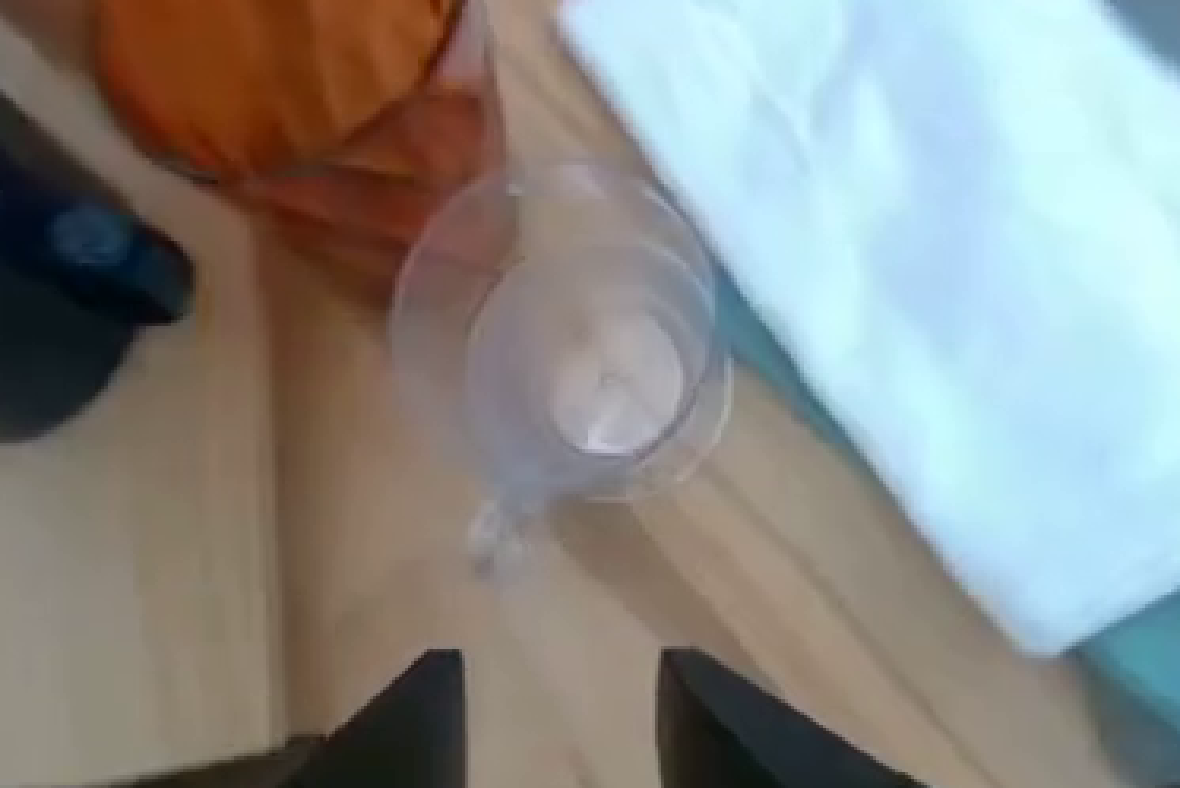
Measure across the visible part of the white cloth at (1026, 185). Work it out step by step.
Real size ~ 11.9 cm
Endpoints: (795, 363), (1172, 74)
Size in the image = sqrt((1172 - 795)**2 + (363 - 74)**2) = 475 px
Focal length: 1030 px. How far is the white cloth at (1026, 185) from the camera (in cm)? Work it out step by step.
Depth = focal length * real size / size in the image = 1030 * 11.9 / 475 = 25.8 cm
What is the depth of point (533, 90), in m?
0.325
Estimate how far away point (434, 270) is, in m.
0.285
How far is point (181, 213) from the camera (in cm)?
29.4
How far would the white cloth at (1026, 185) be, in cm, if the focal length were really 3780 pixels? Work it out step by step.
Depth = focal length * real size / size in the image = 3780 * 11.9 / 475 = 94.7 cm
